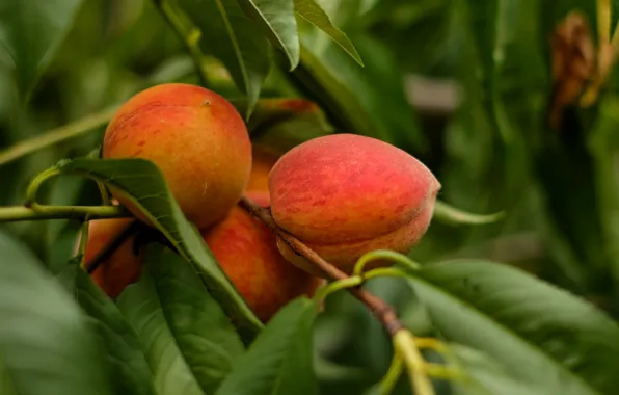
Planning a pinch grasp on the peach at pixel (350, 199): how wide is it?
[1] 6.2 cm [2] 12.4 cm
1
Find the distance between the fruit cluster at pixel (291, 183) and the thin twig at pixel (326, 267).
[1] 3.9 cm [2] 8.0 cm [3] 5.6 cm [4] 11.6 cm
1
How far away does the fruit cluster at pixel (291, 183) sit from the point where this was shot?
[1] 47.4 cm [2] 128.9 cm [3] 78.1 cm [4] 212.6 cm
1
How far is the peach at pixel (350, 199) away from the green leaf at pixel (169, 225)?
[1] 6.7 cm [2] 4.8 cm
1
